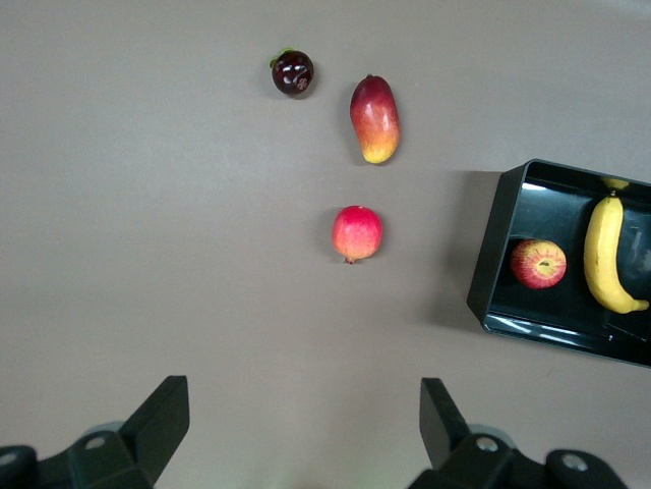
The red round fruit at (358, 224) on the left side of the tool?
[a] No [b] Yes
a

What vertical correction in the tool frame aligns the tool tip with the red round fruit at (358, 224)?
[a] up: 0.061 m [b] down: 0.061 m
a

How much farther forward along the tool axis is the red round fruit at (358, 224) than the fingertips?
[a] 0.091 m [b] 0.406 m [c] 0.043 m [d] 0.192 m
b

